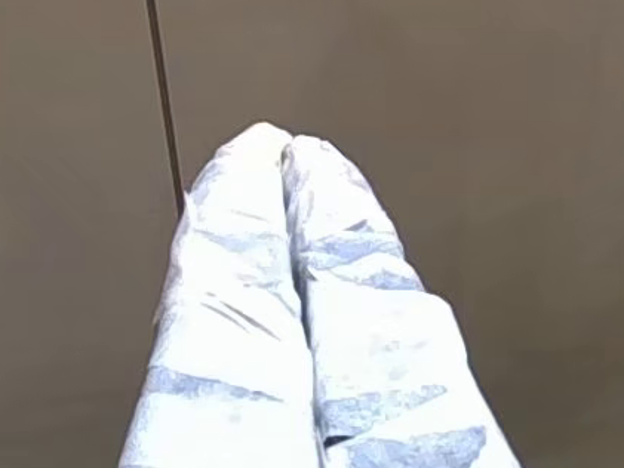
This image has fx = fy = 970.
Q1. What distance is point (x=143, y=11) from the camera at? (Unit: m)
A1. 0.53

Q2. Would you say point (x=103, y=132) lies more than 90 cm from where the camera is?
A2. No.

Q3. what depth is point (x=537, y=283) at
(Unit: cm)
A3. 75

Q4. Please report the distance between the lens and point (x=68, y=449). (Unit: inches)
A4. 31

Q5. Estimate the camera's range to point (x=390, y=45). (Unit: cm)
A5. 59

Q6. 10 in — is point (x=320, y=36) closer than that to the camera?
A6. No.

